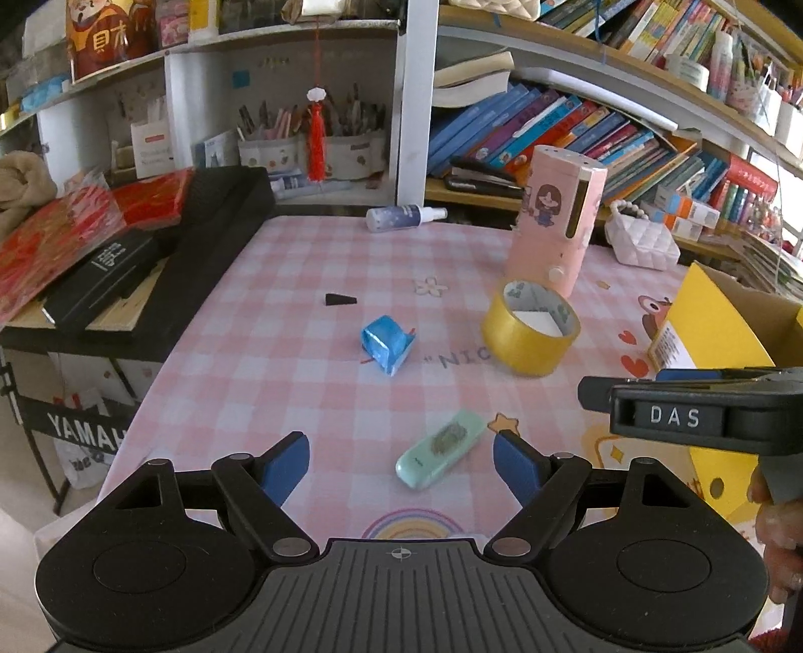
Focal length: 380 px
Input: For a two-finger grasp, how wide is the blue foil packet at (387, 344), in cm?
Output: ~4.4 cm.
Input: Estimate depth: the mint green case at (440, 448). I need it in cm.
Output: ~23.4 cm.
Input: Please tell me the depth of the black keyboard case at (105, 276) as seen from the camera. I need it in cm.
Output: ~30.7 cm.
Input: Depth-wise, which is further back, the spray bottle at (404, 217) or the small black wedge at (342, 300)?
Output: The spray bottle.
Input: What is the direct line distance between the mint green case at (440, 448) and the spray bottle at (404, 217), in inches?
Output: ~14.0 in.
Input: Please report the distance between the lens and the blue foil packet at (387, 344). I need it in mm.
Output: ~303 mm.
